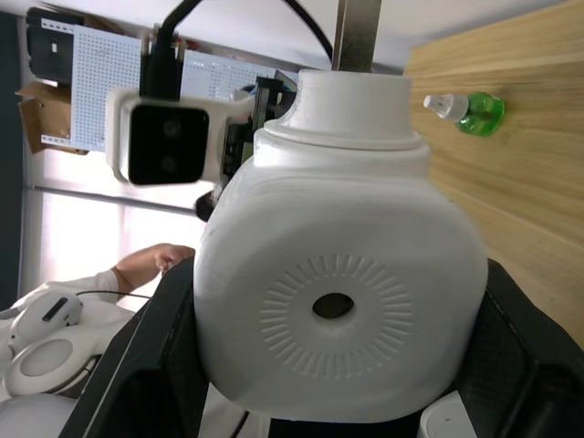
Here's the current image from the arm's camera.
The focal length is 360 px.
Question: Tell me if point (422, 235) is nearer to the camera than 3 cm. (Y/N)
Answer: N.

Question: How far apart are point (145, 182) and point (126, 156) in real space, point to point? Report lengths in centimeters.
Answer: That's roughly 1.5 cm.

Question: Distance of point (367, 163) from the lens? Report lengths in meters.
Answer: That's 0.065 m.

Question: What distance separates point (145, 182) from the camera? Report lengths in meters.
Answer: Around 0.177 m.

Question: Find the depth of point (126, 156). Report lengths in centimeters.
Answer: It's 17.2 cm away.

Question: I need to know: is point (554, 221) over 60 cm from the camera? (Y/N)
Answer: N.

